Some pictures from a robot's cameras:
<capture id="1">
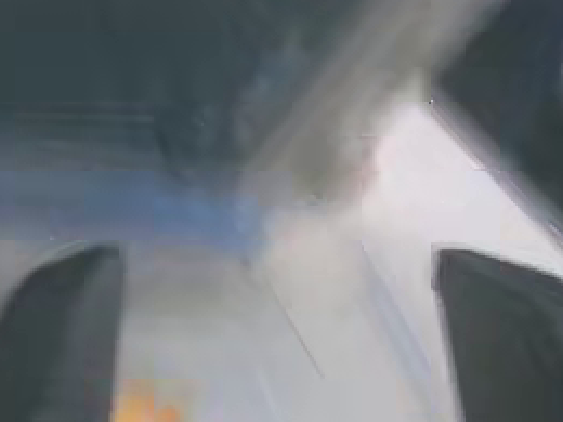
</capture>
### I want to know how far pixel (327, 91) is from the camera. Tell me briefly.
About 37.3 centimetres.

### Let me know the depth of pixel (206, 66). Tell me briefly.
Somewhere near 40.0 centimetres.

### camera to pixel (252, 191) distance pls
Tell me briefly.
About 37.6 centimetres.

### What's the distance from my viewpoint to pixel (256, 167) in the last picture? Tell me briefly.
Approximately 37.9 centimetres.

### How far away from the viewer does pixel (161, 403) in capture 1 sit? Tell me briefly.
30.7 centimetres, roughly.

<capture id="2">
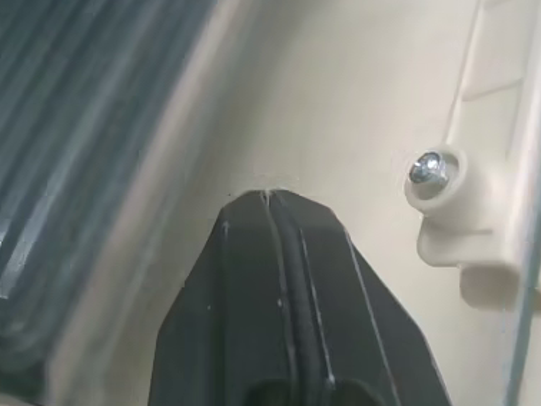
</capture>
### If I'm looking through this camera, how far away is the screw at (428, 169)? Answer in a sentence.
It's about 12.3 centimetres away.

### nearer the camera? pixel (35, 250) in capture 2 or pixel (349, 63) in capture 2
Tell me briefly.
Pixel (35, 250) in capture 2.

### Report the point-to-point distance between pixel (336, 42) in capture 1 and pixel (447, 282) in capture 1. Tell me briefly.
Somewhere around 27.0 centimetres.

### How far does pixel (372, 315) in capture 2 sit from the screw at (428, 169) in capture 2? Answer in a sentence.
My estimate is 6.3 centimetres.

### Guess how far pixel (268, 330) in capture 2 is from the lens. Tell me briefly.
Roughly 6.4 centimetres from the viewpoint.

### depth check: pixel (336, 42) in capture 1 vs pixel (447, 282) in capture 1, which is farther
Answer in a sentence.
That's pixel (336, 42) in capture 1.

